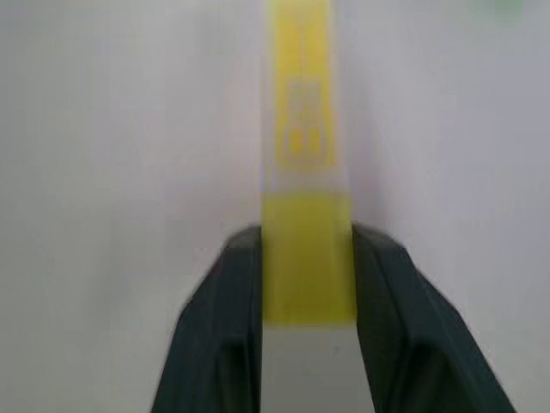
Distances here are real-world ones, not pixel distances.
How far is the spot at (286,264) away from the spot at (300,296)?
About 0.8 centimeters
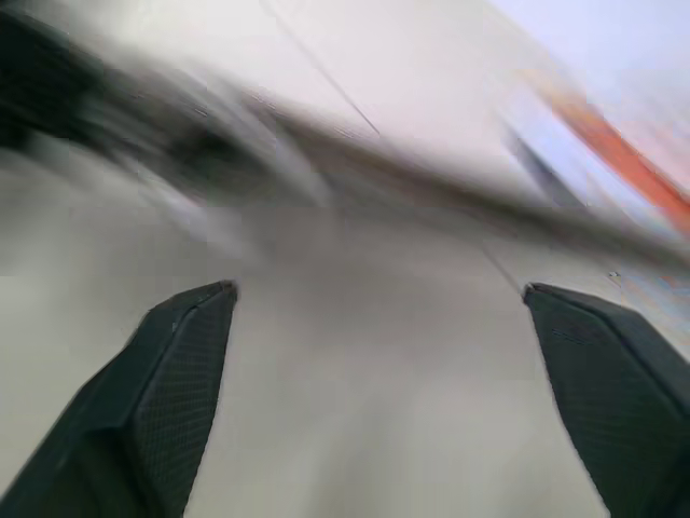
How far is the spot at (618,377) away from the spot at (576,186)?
About 28.7 centimeters
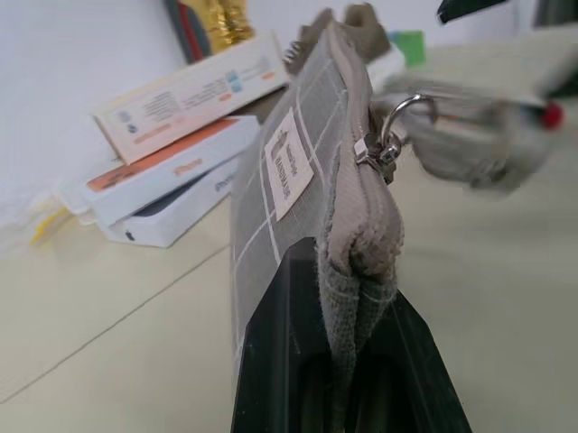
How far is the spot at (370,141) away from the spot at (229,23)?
About 53.1 centimeters
